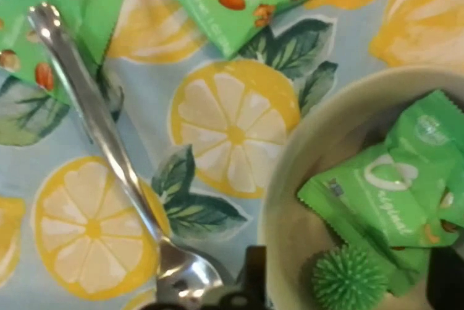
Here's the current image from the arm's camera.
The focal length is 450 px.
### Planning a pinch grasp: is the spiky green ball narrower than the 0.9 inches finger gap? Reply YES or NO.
NO

